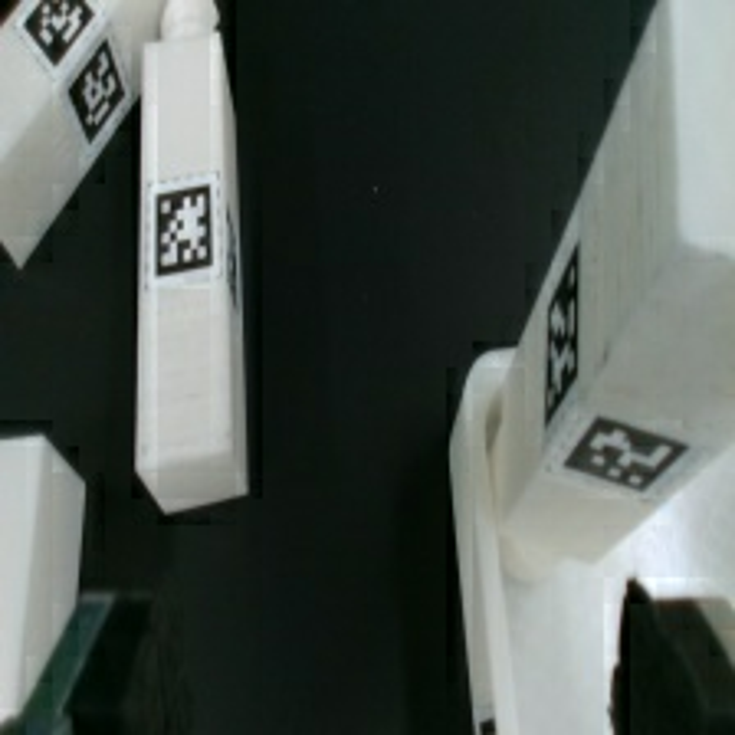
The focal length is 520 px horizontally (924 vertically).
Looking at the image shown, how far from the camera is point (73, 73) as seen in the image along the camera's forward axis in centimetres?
20.6

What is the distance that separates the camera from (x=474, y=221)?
22.9 cm

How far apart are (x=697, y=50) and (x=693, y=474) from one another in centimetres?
5.6

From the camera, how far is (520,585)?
7.48 inches

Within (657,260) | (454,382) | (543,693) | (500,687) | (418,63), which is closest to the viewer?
(657,260)

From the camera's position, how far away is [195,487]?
18.2cm

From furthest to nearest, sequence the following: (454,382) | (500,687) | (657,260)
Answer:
(454,382) > (500,687) > (657,260)

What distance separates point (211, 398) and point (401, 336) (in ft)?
0.258

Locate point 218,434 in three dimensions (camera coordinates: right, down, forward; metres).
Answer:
(-0.051, 0.014, 0.170)

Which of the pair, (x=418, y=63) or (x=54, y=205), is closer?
(x=54, y=205)

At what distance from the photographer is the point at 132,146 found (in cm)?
23.2

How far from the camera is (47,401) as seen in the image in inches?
7.97

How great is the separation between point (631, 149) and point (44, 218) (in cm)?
22.1

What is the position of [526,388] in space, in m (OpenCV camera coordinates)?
(0.043, 0.004, 0.145)

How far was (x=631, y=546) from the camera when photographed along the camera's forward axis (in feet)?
0.643

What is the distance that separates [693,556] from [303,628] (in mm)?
147

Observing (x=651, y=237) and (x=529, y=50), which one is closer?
(x=651, y=237)

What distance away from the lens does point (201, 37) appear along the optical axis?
0.209 m

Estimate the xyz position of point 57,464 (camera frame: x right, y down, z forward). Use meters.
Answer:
(-0.106, 0.019, 0.175)

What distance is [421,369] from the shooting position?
8.31 inches

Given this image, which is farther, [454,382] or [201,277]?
[454,382]

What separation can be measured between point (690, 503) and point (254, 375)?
173 millimetres

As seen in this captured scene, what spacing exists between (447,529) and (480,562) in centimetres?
3.2
